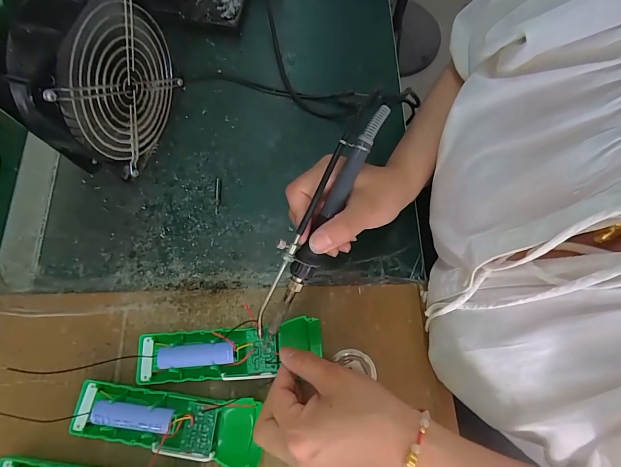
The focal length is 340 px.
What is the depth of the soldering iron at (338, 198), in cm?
26.5
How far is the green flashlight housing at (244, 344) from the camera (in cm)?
29.4
